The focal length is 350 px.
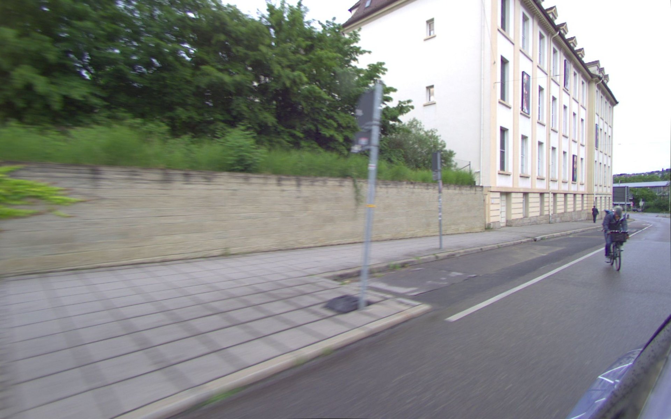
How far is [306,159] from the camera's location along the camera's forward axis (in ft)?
37.1

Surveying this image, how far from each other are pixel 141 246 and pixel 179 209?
111 centimetres

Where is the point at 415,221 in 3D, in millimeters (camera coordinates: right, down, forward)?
(3678, 668, 15056)

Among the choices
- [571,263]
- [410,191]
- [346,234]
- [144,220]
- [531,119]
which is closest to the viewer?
[144,220]

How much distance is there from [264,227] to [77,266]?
4.30 m

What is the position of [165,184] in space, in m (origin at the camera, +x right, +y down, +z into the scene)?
(-3.73, -0.44, 7.80)

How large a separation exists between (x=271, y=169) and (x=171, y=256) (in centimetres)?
380

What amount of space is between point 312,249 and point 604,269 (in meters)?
7.58

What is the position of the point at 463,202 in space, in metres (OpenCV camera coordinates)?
(7.04, -0.14, 18.36)

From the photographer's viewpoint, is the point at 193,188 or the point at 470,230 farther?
the point at 470,230

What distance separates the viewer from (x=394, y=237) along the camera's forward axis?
45.6ft

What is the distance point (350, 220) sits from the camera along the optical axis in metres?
12.1

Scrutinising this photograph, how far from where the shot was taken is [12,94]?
8.06m

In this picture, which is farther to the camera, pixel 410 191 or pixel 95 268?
pixel 410 191

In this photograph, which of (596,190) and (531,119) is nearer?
(531,119)

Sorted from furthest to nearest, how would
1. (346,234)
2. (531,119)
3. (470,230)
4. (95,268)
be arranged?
1. (531,119)
2. (470,230)
3. (346,234)
4. (95,268)

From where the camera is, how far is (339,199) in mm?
11615

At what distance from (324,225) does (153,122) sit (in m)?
6.07

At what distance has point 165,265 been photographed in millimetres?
7291

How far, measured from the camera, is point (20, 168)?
20.1ft

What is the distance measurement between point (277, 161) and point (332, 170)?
2317 mm

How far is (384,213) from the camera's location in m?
13.5

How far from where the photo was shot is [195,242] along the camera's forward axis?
325 inches
